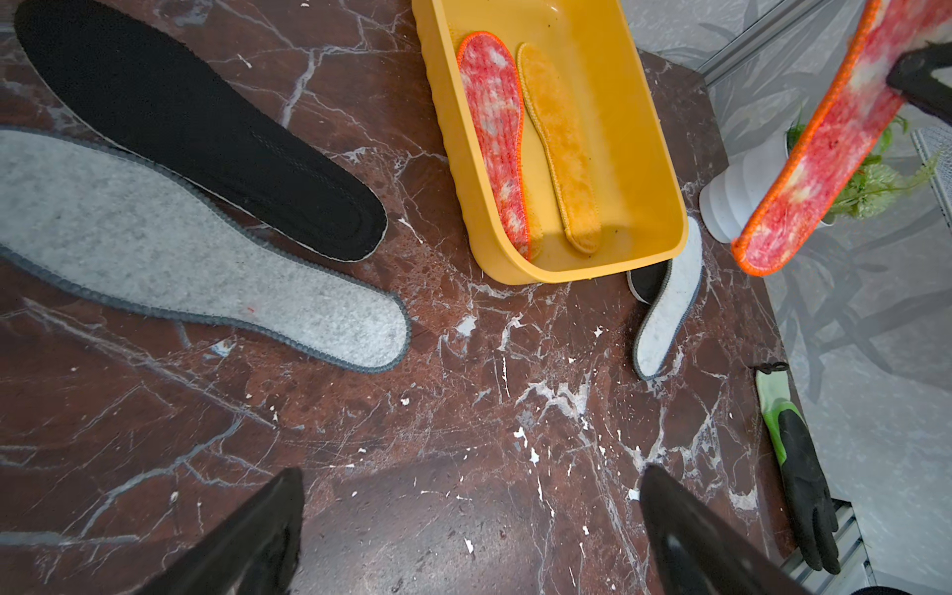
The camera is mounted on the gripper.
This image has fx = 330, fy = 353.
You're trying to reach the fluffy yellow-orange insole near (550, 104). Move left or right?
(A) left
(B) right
(B) right

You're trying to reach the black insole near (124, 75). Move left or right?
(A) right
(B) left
(B) left

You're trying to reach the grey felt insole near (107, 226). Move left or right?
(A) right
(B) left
(B) left

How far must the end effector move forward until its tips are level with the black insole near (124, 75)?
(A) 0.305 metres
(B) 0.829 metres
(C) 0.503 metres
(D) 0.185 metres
(D) 0.185 metres

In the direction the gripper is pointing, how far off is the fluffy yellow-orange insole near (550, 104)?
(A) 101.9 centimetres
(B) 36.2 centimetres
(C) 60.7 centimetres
(B) 36.2 centimetres

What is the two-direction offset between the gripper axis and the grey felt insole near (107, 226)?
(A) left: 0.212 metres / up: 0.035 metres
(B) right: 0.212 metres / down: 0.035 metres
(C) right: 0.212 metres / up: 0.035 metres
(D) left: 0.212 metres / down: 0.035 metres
(A) left: 0.212 metres / up: 0.035 metres

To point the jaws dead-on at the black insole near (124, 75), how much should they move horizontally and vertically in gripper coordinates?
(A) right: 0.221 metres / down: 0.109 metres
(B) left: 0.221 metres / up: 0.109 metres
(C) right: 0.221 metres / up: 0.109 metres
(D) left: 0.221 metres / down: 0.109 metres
(B) left: 0.221 metres / up: 0.109 metres

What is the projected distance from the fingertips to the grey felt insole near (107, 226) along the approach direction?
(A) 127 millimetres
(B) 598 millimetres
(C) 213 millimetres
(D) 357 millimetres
(A) 127 millimetres

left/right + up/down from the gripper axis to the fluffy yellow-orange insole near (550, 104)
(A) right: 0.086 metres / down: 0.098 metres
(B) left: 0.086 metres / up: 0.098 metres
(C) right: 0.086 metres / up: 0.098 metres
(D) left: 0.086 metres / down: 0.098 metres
(C) right: 0.086 metres / up: 0.098 metres

